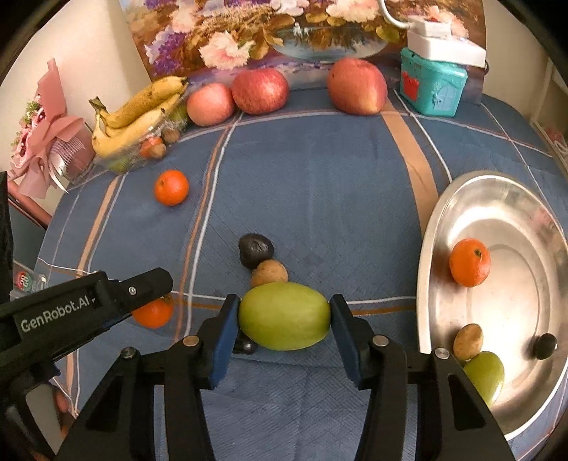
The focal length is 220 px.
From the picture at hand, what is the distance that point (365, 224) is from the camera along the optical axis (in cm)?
15.8

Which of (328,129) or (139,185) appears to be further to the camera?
(139,185)

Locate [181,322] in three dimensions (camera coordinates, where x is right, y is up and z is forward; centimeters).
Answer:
(-8.4, -6.6, 15.8)

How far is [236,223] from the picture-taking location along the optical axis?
0.610 ft

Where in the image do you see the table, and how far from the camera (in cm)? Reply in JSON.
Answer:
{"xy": [320, 199], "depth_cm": 17.6}

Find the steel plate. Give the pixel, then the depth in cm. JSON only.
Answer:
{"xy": [430, 248], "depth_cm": 11.2}

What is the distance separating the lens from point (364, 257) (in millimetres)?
149

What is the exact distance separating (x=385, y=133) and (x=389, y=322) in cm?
18.7

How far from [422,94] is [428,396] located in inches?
11.97

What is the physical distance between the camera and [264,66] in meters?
0.245

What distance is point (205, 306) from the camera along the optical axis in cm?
16.0

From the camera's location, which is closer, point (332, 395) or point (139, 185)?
point (332, 395)

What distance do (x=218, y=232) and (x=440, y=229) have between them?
0.178 meters

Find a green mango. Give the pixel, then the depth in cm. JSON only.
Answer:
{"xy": [284, 316], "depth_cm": 10.0}

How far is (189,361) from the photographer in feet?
0.202

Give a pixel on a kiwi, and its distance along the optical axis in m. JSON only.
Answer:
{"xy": [269, 272], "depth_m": 0.140}

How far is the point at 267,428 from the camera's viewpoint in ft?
0.365

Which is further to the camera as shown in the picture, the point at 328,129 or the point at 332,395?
the point at 328,129

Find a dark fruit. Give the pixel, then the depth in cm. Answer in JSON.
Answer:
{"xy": [256, 249], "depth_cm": 15.3}

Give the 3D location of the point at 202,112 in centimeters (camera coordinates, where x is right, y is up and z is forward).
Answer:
(-11.0, 18.0, 24.5)

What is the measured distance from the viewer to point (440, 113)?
0.194m

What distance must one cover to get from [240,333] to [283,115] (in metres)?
0.249
